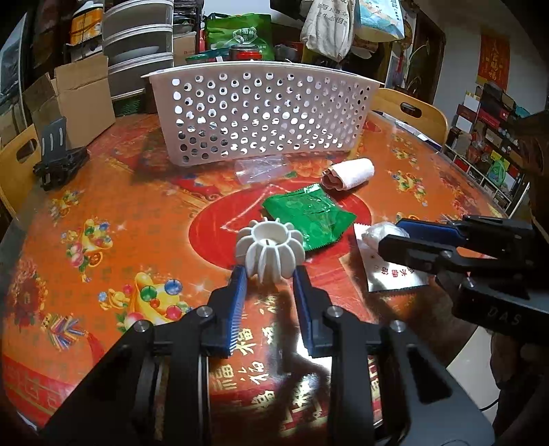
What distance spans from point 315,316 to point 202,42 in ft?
4.273

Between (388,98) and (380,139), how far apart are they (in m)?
0.543

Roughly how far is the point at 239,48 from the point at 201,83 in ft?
1.884

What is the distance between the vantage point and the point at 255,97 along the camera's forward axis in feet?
0.633

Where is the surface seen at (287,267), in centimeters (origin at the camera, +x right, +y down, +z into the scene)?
(1.0, 2.9, 11.8)

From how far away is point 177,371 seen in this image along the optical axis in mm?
48

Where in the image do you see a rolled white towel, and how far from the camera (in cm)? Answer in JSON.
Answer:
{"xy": [350, 174], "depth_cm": 21.0}

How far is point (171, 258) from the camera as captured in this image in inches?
6.04

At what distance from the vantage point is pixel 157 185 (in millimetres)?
222

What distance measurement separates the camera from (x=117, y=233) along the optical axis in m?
0.165

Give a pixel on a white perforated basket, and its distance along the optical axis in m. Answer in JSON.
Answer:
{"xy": [261, 113], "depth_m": 0.209}

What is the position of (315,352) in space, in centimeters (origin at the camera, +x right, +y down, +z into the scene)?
(1.8, 5.2, 6.7)

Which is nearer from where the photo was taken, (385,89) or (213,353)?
(213,353)

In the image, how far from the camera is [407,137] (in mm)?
453

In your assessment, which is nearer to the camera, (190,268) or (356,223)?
(190,268)

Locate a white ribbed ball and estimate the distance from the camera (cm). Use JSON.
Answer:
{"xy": [270, 254], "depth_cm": 11.6}

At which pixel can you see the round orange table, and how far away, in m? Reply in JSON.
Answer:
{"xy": [103, 206], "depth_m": 0.190}

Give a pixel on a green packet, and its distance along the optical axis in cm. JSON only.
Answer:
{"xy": [309, 218], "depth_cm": 17.4}

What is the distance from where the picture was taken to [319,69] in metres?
0.185

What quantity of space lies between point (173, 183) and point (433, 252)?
25.3cm

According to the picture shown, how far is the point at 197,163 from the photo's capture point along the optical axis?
0.778ft

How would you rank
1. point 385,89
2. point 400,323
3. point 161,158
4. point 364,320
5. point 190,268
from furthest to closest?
point 385,89, point 161,158, point 190,268, point 364,320, point 400,323

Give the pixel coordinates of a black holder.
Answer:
(57, 160)
